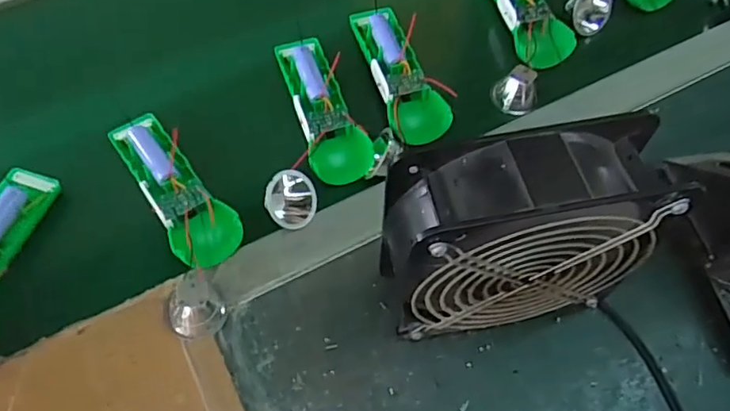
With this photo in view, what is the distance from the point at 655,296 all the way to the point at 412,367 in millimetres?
170

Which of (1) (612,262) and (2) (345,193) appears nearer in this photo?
(1) (612,262)

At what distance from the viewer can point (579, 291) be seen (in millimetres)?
357

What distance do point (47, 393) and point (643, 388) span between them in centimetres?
38.5

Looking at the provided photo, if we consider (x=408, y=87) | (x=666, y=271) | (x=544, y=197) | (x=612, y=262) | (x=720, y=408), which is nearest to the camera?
(x=544, y=197)

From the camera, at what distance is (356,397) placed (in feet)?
1.199

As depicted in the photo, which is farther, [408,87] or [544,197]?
[408,87]

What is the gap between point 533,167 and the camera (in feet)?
0.907

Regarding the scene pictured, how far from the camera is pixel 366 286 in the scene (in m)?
0.404

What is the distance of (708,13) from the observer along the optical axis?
495 millimetres

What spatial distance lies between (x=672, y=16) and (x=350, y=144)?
0.293 m

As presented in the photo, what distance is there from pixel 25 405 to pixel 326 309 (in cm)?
20.5

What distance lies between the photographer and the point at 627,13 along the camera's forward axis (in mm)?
513

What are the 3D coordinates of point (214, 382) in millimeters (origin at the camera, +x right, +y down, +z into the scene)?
(-100, 116, 363)

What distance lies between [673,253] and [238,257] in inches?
12.02

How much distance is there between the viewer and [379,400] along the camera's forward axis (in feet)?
1.195

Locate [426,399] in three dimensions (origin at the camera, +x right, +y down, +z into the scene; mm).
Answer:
(39, 125, 364)

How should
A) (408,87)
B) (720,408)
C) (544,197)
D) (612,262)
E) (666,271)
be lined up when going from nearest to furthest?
(544,197), (612,262), (720,408), (666,271), (408,87)

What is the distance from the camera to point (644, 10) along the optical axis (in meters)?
0.502

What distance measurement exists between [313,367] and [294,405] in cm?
2.8

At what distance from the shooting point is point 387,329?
0.388 m

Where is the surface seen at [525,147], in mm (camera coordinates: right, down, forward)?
(79, -29, 283)

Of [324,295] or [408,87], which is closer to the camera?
[324,295]
